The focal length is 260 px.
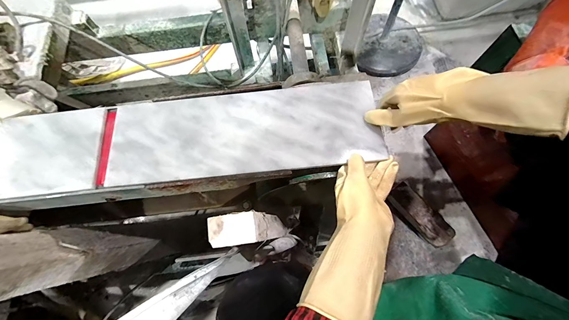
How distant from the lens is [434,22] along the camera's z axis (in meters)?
1.53

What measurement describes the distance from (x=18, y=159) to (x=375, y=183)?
595 mm

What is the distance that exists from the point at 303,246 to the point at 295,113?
17.47 inches

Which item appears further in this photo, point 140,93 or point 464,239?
point 140,93

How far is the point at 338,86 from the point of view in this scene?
0.46 m

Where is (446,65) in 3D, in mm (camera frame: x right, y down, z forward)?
(881, -513, 1428)

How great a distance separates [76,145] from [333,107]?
44.6 cm

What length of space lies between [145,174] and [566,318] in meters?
0.58

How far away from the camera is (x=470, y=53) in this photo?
1486 millimetres

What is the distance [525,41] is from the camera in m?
0.52

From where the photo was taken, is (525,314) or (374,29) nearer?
(525,314)

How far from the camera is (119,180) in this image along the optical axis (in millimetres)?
427

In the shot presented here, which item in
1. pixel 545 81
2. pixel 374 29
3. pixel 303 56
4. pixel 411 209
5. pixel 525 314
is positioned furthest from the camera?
pixel 374 29

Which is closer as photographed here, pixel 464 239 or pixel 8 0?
pixel 8 0

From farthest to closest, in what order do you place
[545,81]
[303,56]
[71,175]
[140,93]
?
[140,93], [303,56], [71,175], [545,81]

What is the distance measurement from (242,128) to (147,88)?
3.309ft

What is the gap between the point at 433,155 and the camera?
47.85 inches

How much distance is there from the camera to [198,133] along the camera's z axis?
449 millimetres

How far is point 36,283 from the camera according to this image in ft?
1.54

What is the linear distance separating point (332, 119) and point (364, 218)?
0.588 feet

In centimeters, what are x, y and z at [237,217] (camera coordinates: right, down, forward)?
(-7.5, 9.2, 42.2)

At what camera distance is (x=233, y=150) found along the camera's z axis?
433 mm

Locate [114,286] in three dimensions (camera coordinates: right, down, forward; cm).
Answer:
(-67.4, 50.3, 104.0)
